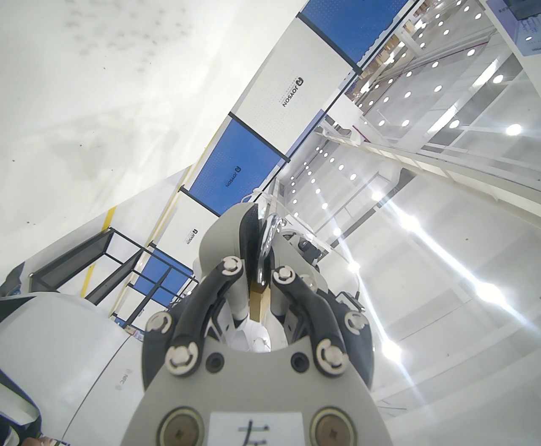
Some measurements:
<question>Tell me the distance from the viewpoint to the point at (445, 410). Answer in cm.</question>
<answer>534.9 cm</answer>
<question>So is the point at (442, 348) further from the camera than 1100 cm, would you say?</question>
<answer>no</answer>
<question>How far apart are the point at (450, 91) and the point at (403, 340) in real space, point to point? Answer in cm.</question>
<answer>872.4 cm</answer>
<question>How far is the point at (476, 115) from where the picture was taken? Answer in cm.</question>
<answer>554.0 cm</answer>
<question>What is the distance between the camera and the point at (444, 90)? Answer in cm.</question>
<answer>655.5 cm</answer>
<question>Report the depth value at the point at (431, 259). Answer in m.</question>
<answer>6.644 m</answer>
